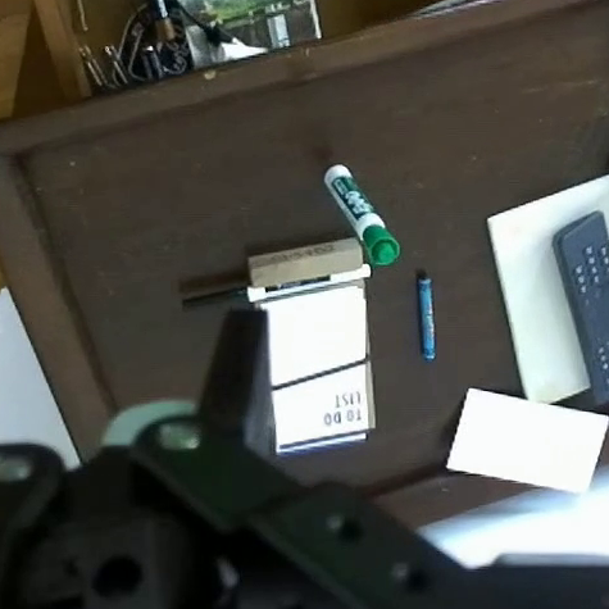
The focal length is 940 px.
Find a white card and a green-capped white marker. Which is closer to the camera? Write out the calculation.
White card: at (528, 441), depth ≈ 79.1 cm
Green-capped white marker: at (360, 216), depth ≈ 58.7 cm
Compare the depths: 58.7 < 79.1
Answer: green-capped white marker
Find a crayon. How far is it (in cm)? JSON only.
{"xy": [425, 316], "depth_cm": 72.1}
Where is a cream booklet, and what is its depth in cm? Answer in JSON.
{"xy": [528, 282], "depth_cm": 72.9}
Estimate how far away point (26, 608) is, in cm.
9.5
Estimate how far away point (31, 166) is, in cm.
60.0
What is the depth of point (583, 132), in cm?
68.8
